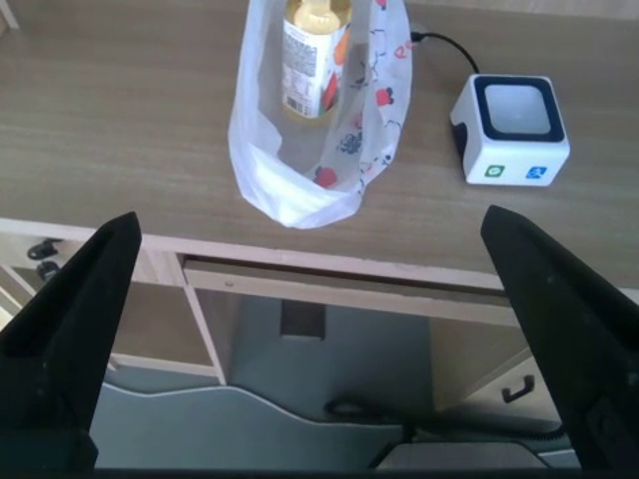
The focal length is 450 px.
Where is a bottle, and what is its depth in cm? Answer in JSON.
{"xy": [317, 18], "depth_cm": 43.9}
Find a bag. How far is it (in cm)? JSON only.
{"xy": [297, 190], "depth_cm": 39.4}
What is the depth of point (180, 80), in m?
0.60
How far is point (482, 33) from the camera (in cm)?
66.6
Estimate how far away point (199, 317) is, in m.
0.73
